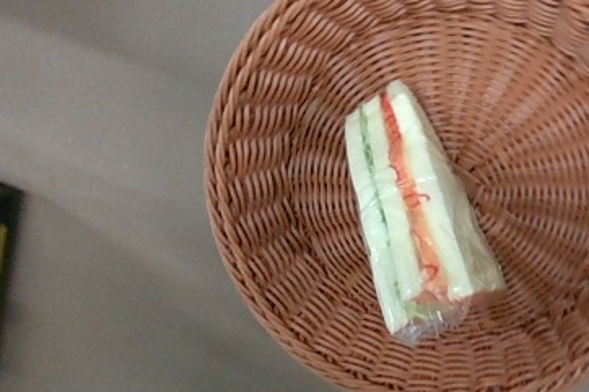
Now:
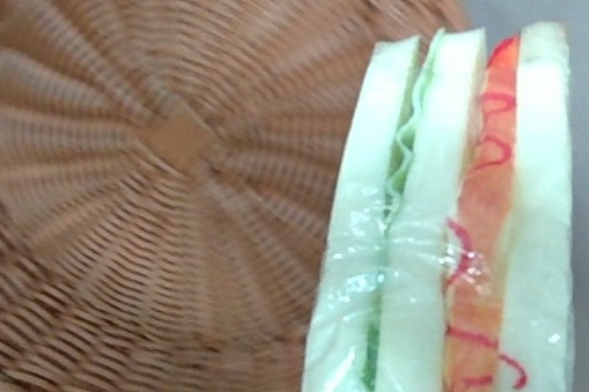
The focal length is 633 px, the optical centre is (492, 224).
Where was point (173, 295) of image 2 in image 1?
hidden
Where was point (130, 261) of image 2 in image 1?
hidden
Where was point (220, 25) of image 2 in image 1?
[462, 98]
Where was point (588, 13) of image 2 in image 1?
out of view
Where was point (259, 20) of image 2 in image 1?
[490, 88]
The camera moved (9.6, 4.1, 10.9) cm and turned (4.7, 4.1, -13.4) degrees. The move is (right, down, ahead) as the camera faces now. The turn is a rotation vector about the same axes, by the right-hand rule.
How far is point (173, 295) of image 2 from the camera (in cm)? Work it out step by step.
Match in image 1: hidden, so can't triangulate
Depth ≈ 32.2 cm
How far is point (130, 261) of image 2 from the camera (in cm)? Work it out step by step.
Match in image 1: hidden, so can't triangulate
Depth ≈ 32.0 cm
